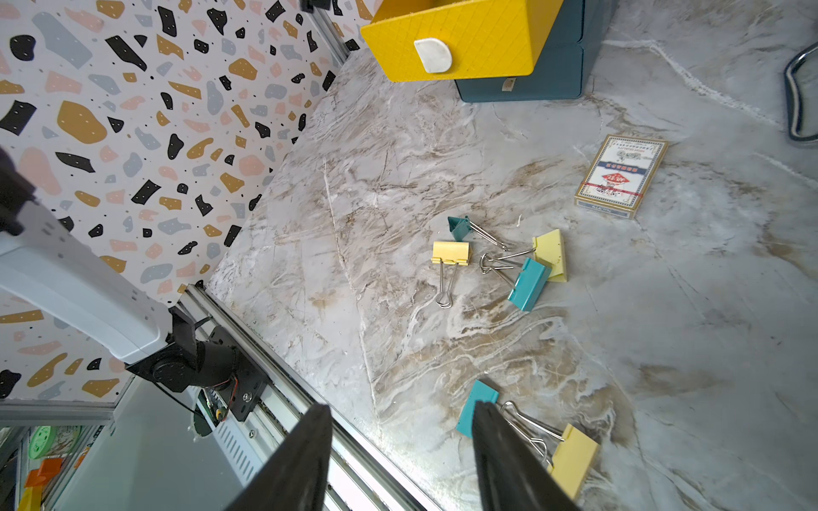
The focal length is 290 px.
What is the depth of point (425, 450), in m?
0.31
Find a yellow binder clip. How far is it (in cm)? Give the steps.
Location: (450, 252)
Opposite edges: (449, 307), (451, 242)
Span in pixels = √((451 - 449)² + (307 - 242)²) = 65 px
Physical span ≈ 8.0 cm
Depth = focal length × physical span / span in pixels = 290 × 8.0 / 65 = 35.7 cm
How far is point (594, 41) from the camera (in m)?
0.37
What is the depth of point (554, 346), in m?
0.29
